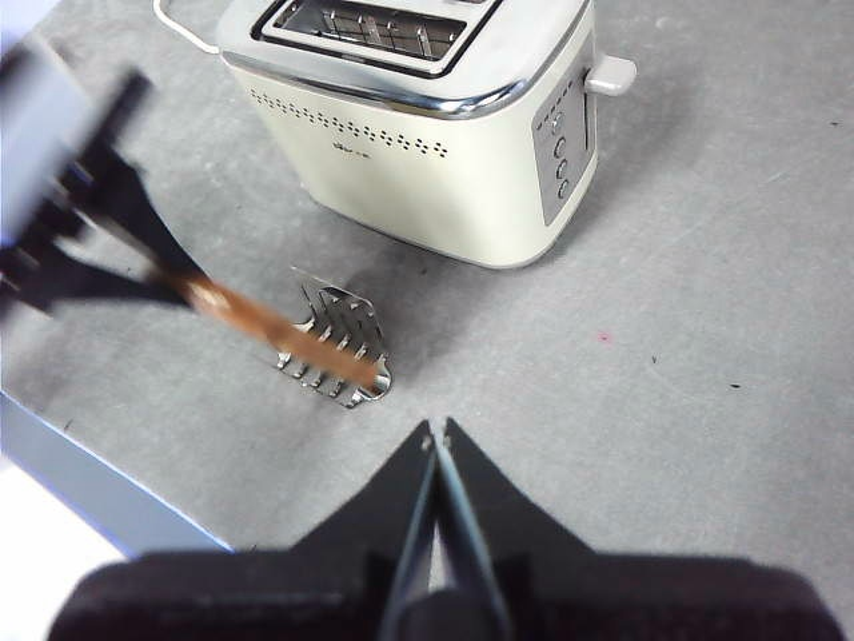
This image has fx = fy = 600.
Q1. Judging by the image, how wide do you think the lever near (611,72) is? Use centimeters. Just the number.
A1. 2.8

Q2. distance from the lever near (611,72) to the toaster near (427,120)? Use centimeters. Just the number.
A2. 12.3

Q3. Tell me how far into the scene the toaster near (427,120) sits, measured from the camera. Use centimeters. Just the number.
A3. 34.6

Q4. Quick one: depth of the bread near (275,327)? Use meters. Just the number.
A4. 0.350

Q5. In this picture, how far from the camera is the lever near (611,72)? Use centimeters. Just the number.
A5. 37.4

